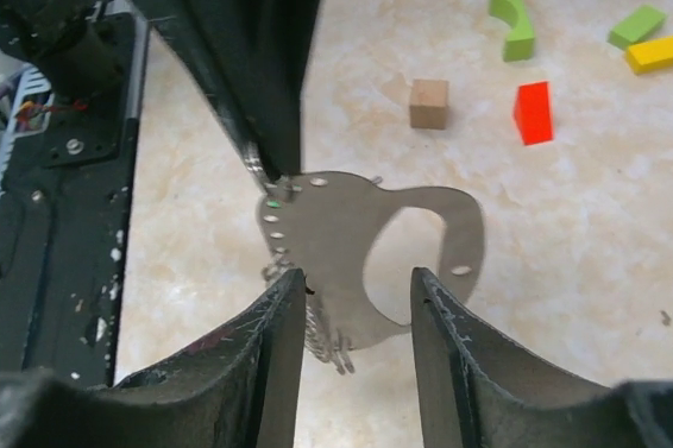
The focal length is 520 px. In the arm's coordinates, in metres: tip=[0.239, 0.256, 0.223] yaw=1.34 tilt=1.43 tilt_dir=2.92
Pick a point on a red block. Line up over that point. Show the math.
Red block: at (534, 124)
Spot straight below the gripper: (388, 419)
Offset right in the image ≈ 0.126 m
Offset up in the image ≈ 0.222 m
Image right, in the arm's axes = (cos(yaw), sin(yaw)) = (cos(1.34), sin(1.34)) = (0.229, 0.973)
Image up, in the arm's axes = (-sin(yaw), cos(yaw)) = (-0.973, 0.229)
Move = offset right · image right + offset up · image up = 0.126 · (0.229, 0.973) + 0.222 · (-0.973, 0.229) = (-0.187, 0.173) m
Target = tip + move = (0.239, 0.256) + (-0.187, 0.173) = (0.052, 0.429) m
Distance to move = √((-0.187)² + 0.173²) = 0.255 m
Lined up before moving (within 0.02 m)? 0.255 ≥ 0.02, so no
